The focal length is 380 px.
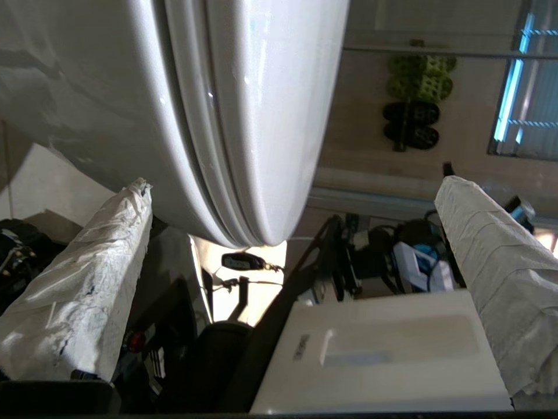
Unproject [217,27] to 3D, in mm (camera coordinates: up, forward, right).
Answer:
(70, 146, -24)

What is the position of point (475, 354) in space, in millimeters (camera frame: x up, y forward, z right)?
(-127, 335, 173)

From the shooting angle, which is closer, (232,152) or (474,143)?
(232,152)

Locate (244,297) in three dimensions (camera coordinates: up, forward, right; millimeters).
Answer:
(-323, 1376, -127)

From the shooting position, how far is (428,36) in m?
1.53

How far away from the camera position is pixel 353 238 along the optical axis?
680 millimetres

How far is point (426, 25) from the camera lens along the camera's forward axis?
152.3 centimetres

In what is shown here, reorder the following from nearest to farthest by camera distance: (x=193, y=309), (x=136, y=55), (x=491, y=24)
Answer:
1. (x=136, y=55)
2. (x=193, y=309)
3. (x=491, y=24)

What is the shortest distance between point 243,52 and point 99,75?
0.222ft

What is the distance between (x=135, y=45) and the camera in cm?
14.6

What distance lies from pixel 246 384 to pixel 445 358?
19.4 centimetres

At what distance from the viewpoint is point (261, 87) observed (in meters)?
0.17

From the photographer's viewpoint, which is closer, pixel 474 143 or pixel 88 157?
pixel 88 157

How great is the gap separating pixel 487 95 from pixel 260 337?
1.47 metres

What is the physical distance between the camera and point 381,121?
1624 millimetres

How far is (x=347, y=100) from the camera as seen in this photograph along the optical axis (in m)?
1.65

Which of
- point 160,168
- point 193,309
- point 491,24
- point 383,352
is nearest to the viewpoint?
point 160,168

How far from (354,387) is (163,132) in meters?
0.28

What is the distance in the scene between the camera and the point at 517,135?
1509mm

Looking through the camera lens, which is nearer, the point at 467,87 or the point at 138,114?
the point at 138,114

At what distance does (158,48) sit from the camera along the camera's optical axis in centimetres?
14.8

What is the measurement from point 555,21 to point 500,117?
14.61 inches

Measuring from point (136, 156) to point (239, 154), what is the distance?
5.9cm
